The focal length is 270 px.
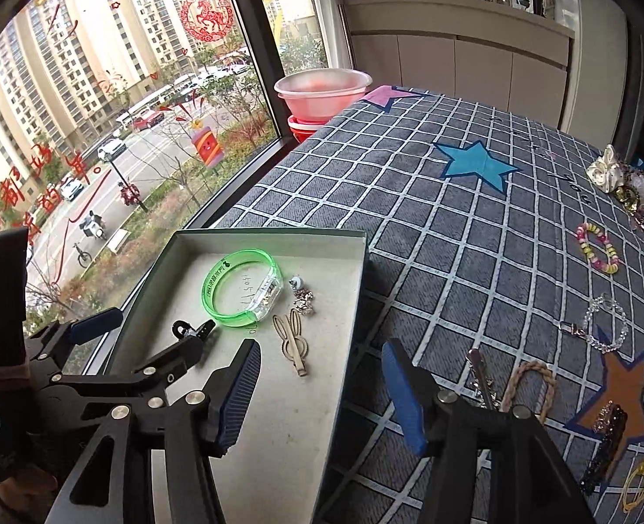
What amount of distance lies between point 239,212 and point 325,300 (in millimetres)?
170

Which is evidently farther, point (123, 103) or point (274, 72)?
point (274, 72)

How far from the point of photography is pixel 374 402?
16.4cm

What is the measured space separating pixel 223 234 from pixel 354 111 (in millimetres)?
354

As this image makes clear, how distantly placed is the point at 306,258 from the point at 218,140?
953mm

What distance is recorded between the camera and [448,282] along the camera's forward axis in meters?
0.208

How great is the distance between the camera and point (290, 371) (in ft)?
0.609

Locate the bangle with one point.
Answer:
[235, 319]

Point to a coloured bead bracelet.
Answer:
(598, 247)

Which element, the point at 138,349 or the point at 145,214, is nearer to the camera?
the point at 138,349

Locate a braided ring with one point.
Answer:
[528, 386]

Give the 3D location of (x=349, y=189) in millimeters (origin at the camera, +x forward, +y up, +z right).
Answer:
(304, 84, 32)

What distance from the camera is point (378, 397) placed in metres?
0.166

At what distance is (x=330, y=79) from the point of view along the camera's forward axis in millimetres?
1046

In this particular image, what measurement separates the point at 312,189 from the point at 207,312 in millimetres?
188

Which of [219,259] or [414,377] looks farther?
[219,259]

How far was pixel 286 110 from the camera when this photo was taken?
1.122m

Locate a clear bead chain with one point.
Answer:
(607, 325)

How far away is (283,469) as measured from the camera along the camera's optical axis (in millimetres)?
141

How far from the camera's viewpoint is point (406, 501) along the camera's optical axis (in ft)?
0.378

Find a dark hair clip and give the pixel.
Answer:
(607, 443)

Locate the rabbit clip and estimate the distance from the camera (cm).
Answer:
(293, 342), 19.6 cm

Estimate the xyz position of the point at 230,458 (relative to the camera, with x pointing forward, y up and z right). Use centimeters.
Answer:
(14.8, -14.1, -6.7)
